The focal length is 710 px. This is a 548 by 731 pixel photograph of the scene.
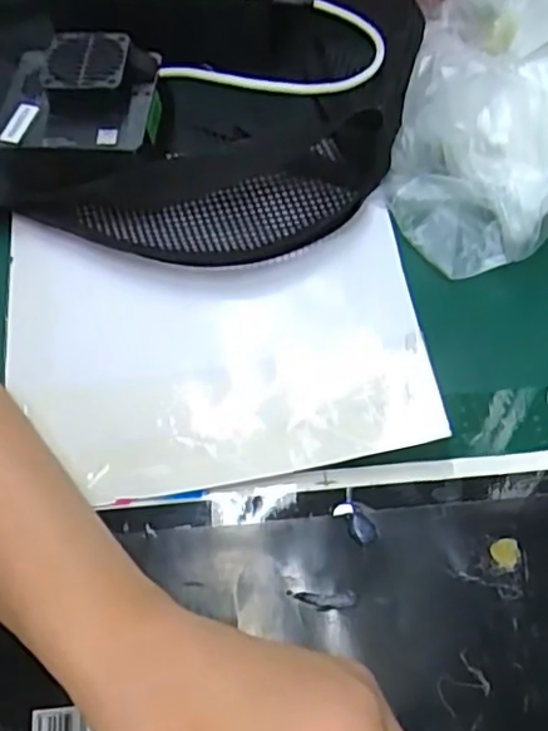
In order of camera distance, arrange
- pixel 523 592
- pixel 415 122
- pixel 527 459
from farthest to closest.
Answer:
pixel 415 122 > pixel 527 459 > pixel 523 592

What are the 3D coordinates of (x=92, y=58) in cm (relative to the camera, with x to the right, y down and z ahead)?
(-9.0, -15.2, 37.4)

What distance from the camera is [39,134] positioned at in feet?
1.214

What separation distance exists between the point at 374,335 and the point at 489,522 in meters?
0.102

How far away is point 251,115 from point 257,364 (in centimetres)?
13.5

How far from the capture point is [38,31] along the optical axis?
0.443 m

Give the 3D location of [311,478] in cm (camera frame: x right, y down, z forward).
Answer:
(1.7, 5.0, 30.7)

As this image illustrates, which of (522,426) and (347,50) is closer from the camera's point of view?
(522,426)

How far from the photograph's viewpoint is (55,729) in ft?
0.883

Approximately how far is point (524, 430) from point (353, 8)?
24.8cm

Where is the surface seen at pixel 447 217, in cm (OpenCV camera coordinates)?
(8.8, -7.4, 36.1)

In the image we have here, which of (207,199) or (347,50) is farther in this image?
(347,50)

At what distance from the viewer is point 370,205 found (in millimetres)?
375

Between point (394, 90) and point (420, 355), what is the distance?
14.2 centimetres

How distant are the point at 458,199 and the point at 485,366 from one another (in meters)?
0.087

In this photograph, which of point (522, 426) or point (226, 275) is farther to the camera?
point (226, 275)

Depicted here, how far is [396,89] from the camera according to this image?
371 mm

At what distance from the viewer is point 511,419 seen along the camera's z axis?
0.322 meters

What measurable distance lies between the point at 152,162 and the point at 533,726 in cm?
30.9

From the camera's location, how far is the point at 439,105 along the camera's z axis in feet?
1.151

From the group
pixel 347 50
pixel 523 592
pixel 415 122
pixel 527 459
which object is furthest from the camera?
pixel 347 50

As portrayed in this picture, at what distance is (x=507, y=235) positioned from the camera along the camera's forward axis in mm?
348

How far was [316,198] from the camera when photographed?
387 mm
